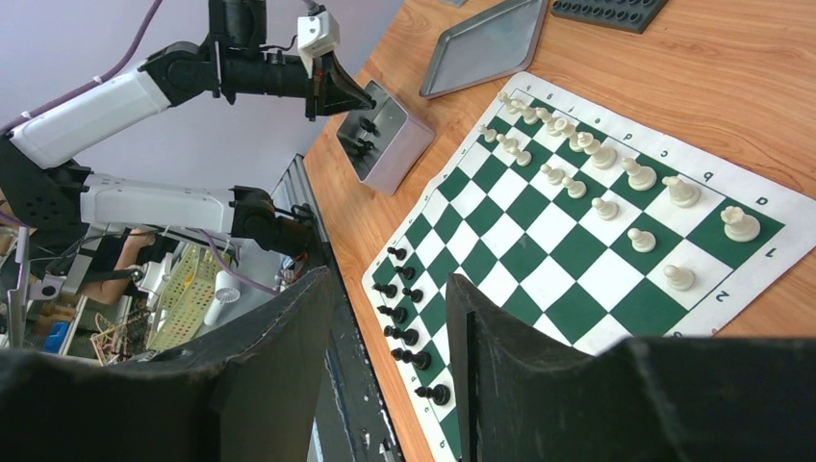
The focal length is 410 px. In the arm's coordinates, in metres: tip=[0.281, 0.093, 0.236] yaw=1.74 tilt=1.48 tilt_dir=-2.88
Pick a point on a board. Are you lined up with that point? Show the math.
Board: pixel (497, 228)
Going straight down, the gripper lands at: (627, 376)
Offset right in the image: about -0.087 m
Offset up in the image: about 0.160 m
Image right, in the arm's axes = (cos(yaw), sin(yaw)) = (cos(1.74), sin(1.74)) = (-0.168, 0.986)
Image up, in the arm's axes = (-sin(yaw), cos(yaw)) = (-0.986, -0.168)
Move = offset right * image right + offset up * image up = -0.087 * (-0.168, 0.986) + 0.160 * (-0.986, -0.168) = (-0.143, -0.113) m
Goal = tip + move = (0.281, 0.093) + (-0.143, -0.113) = (0.138, -0.020) m
Distance to move = sqrt((-0.143)^2 + (-0.113)^2) = 0.182 m
Lined up (within 0.02 m)? 0.182 >= 0.02, so no
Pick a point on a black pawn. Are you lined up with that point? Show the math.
Black pawn: pixel (409, 336)
Going straight down, the gripper lands at: (627, 376)
Offset right in the image: about -0.209 m
Offset up in the image: about 0.075 m
Image right, in the arm's axes = (cos(yaw), sin(yaw)) = (cos(1.74), sin(1.74)) = (-0.168, 0.986)
Image up, in the arm's axes = (-sin(yaw), cos(yaw)) = (-0.986, -0.168)
Move = offset right * image right + offset up * image up = -0.209 * (-0.168, 0.986) + 0.075 * (-0.986, -0.168) = (-0.039, -0.219) m
Goal = tip + move = (0.281, 0.093) + (-0.039, -0.219) = (0.242, -0.126) m
Distance to move = sqrt((-0.039)^2 + (-0.219)^2) = 0.222 m
Lined up (within 0.02 m)? 0.222 >= 0.02, so no
